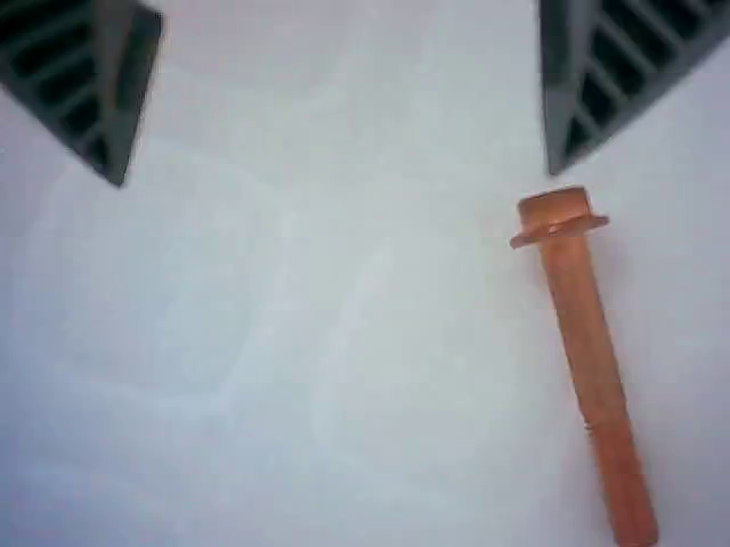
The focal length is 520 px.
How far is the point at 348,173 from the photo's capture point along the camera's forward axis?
229mm

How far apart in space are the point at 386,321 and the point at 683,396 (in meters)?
0.146

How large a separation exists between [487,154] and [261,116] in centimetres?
9.9

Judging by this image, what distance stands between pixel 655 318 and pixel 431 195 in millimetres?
118

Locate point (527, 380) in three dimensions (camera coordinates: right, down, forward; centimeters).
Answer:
(8.2, 5.3, 24.4)

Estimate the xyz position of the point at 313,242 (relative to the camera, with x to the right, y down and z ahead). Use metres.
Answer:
(-0.018, -0.011, 0.233)

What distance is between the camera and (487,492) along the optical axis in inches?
9.92

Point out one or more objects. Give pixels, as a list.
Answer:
- copper bolt (585, 362)

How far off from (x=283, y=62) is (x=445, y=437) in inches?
7.30

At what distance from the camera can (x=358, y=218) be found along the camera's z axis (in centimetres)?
23.2

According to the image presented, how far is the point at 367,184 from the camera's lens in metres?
0.229

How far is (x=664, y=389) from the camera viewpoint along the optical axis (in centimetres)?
24.5

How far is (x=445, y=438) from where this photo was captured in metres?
0.248

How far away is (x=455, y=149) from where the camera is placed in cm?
22.7

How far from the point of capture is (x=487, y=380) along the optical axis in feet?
0.799
